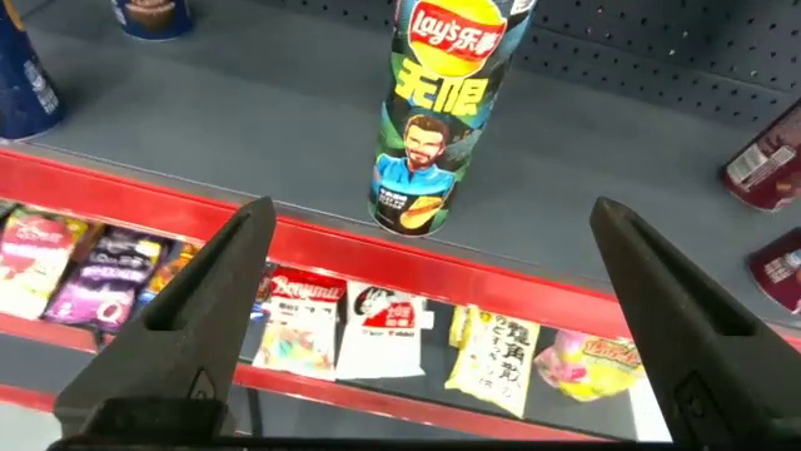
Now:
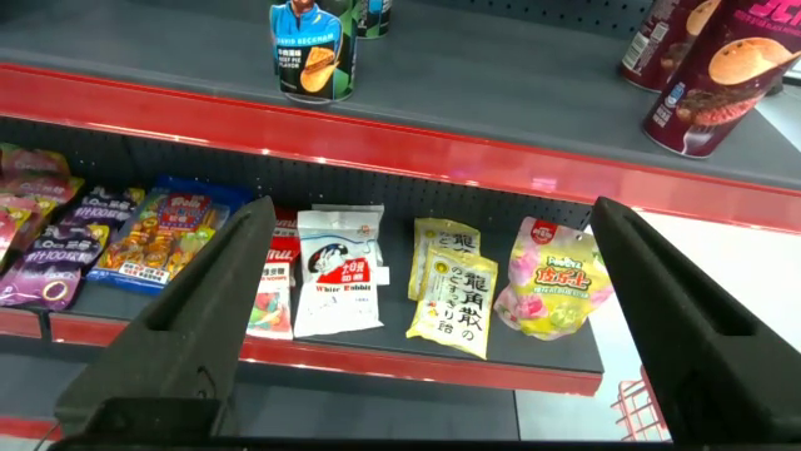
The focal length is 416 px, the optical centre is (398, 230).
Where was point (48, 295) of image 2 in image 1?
[103, 315]
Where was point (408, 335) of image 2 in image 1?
[447, 386]
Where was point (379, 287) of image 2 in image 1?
[423, 332]
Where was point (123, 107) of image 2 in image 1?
[211, 223]
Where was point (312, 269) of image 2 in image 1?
[358, 311]
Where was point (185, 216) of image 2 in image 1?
hidden
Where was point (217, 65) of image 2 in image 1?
[306, 174]
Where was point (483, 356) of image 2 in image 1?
[520, 415]
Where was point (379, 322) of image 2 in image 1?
[421, 370]
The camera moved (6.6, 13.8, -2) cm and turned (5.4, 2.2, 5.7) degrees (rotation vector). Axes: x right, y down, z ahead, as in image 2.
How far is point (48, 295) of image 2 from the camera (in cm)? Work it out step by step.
Match in image 1: (103, 315)
Lens distortion: small
With the camera's turn undone = (103, 315) rotated by (-5.4, -2.2, -5.7) degrees = (82, 392)
Disparity in y = 392 - 295 = 97 px
Pixels from centre = 392 - 230 = 162 px
Depth = (focal length * move down - pixels from centre * move ahead) / disparity = (416 * 13.8 - 162 * (-2)) / 97 = (5740.8 - (-324)) / 97 = 6064.8 / 97 = 62.5 cm
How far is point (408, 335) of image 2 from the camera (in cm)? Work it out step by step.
Match in image 1: (447, 386)
Lens distortion: small
With the camera's turn undone = (447, 386) rotated by (-5.4, -2.2, -5.7) degrees = (450, 426)
Disparity in y = 426 - 335 = 91 px
Pixels from centre = 426 - 230 = 196 px
Depth = (focal length * move down - pixels from centre * move ahead) / disparity = (416 * 13.8 - 196 * (-2)) / 91 = (5740.8 - (-392)) / 91 = 6132.8 / 91 = 67.4 cm
